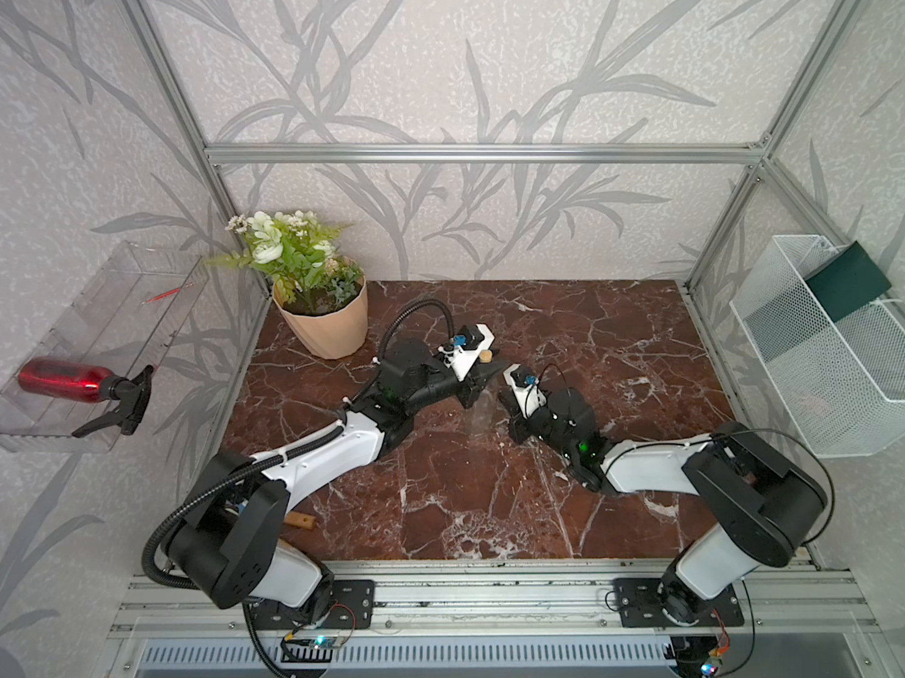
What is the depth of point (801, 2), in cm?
77.4
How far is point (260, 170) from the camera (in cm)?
101.2
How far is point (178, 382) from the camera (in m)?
0.914
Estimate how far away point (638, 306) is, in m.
1.191
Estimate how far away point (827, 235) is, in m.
0.791
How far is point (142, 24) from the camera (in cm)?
75.9
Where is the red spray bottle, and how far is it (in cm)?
(68, 379), 56.0 cm
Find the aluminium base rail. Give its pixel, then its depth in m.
(778, 607), 0.756 m
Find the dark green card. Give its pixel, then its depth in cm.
(850, 280), 74.4 cm
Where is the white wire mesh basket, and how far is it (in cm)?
(850, 389), 63.3 cm
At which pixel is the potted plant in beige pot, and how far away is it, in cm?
(319, 292), 98.5 cm
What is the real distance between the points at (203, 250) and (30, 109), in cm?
42.3
